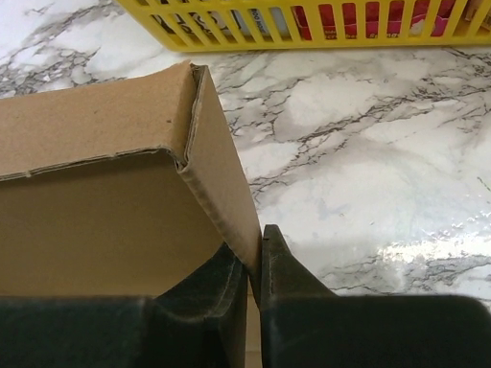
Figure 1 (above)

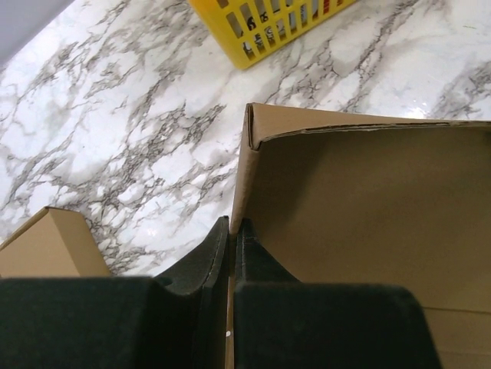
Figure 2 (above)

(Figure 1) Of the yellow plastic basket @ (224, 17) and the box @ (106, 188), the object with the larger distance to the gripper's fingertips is the yellow plastic basket.
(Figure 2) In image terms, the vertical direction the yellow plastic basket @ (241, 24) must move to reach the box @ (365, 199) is down.
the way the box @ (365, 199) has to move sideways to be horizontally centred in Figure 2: left.
